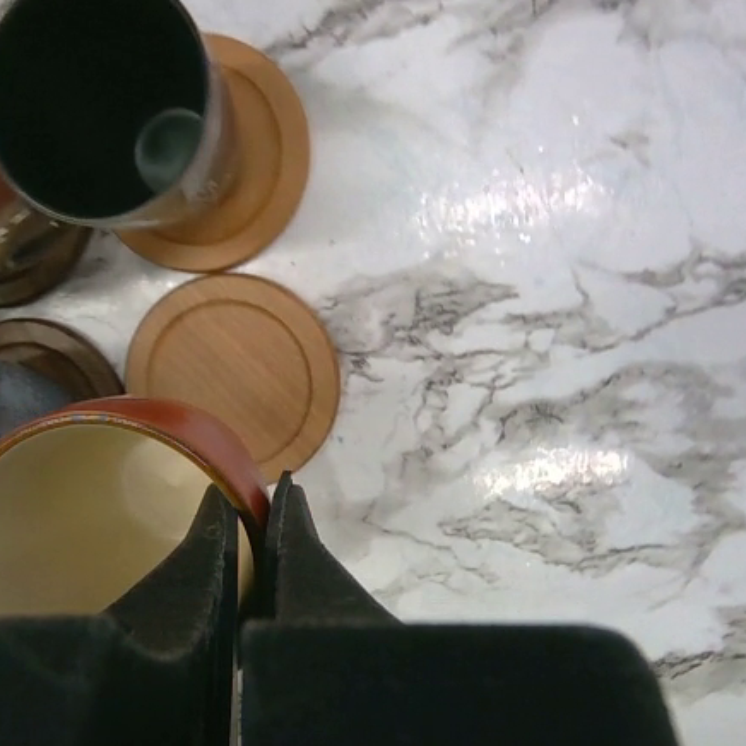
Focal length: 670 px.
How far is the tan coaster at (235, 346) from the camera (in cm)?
27.3
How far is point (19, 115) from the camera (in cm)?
19.7
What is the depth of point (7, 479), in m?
0.143
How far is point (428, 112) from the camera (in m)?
0.256
